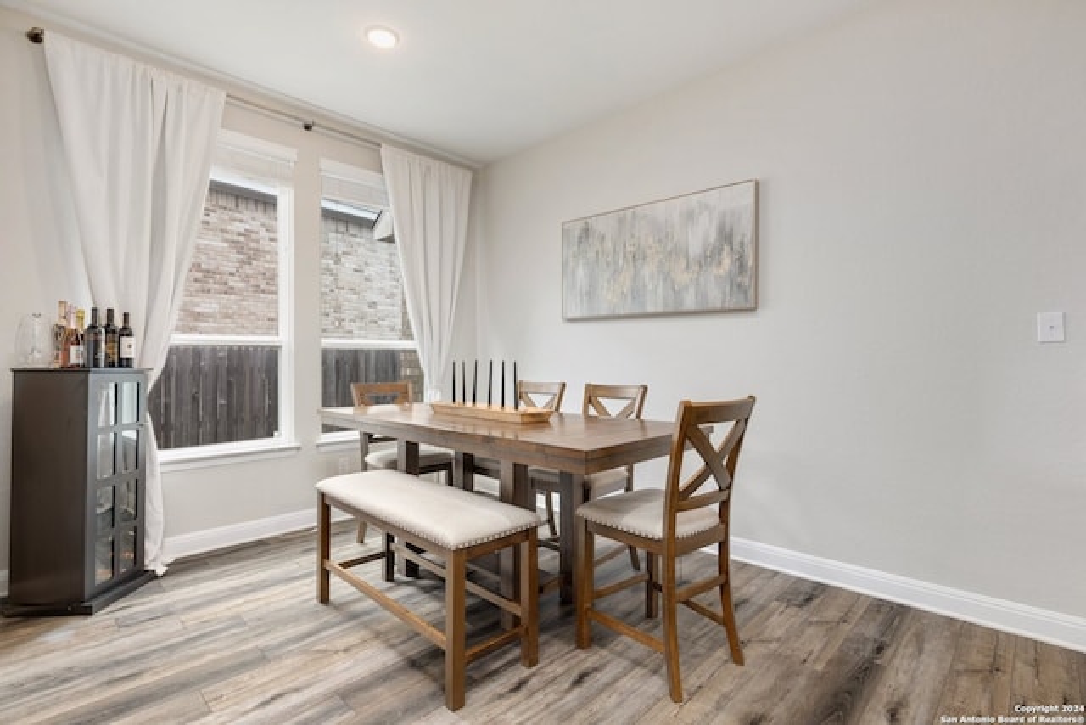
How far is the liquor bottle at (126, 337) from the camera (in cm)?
252.7
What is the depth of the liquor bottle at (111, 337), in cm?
248.6
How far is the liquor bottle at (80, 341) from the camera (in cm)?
241.4
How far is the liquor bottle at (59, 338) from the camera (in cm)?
243.0
